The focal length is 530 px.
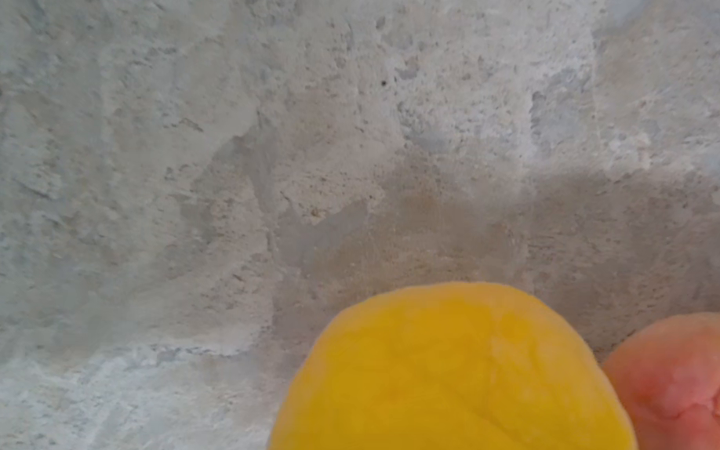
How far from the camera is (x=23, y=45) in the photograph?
12.7cm

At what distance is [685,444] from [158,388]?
12.0 centimetres

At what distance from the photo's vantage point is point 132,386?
135 millimetres

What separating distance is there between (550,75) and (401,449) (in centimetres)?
9.7

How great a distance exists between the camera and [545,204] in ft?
0.44

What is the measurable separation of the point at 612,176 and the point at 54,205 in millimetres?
137

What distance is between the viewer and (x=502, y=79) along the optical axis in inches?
5.14

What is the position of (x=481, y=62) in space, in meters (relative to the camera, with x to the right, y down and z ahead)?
(0.031, -0.038, 0.130)

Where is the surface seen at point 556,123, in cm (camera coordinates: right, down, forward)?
(5.1, -2.4, 13.2)

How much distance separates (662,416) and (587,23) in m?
0.09

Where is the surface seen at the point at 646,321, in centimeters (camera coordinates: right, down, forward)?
(8.1, 2.6, 13.8)

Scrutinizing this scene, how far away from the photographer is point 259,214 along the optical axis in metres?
0.13

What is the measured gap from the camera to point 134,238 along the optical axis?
13.2 centimetres

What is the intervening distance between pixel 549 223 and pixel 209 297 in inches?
3.47

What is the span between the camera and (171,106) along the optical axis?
12.9cm

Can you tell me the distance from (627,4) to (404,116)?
6.4 centimetres

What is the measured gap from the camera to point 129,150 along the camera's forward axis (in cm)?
13.0

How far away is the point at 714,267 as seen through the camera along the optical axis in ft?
0.45
